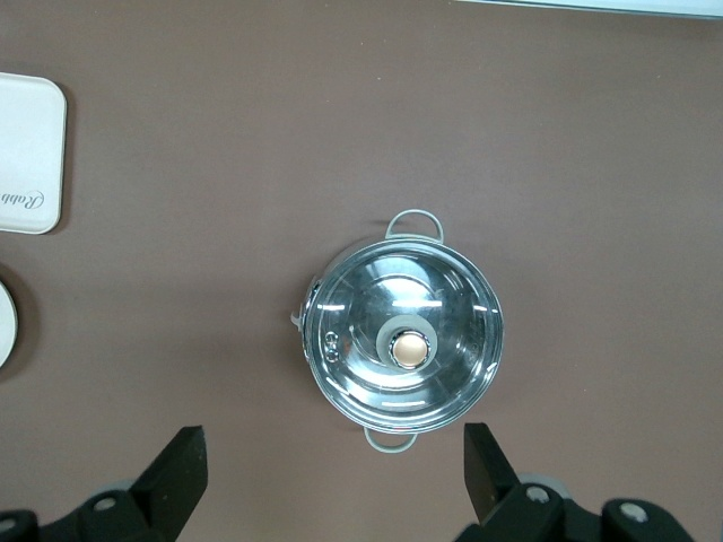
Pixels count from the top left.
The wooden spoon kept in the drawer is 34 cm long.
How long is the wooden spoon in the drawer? The wooden spoon is 34 cm long.
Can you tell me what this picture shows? A lidded pot with two loop handles sits on a plain brown surface, with two black gripper fingers at the bottom and parts of white objects at the left edge.
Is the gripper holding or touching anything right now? Nothing, it's empty
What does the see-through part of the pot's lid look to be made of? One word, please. Glass
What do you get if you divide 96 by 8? It's 12
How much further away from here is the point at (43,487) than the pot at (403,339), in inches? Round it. 7 inches
